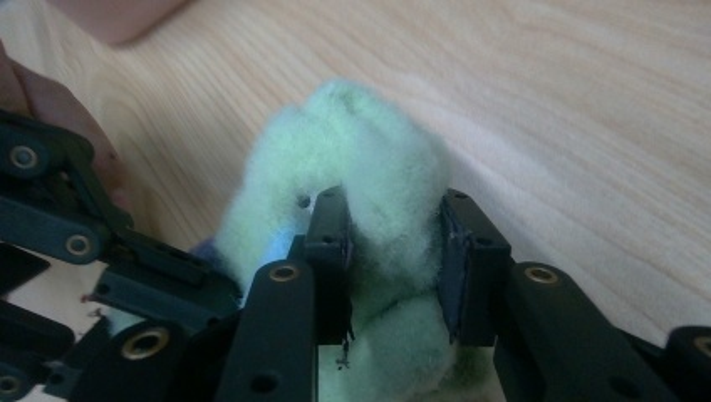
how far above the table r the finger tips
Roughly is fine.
22 millimetres
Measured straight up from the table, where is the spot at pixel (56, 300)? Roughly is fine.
0 millimetres
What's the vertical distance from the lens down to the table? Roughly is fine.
125 millimetres
